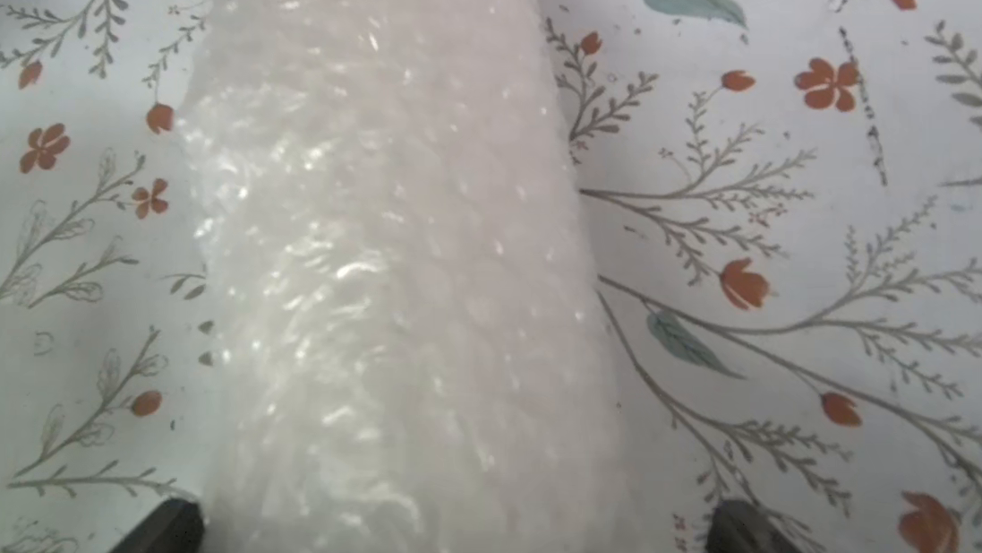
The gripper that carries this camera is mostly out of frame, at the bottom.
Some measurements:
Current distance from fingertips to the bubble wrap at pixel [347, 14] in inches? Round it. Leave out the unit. 4
